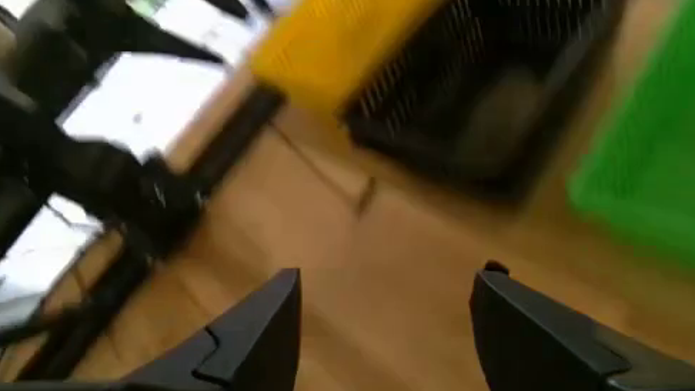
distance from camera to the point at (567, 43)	31.7 cm
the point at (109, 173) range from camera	56.2 cm
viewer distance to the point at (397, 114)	33.0 cm
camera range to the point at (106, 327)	64.5 cm
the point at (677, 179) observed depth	28.4 cm
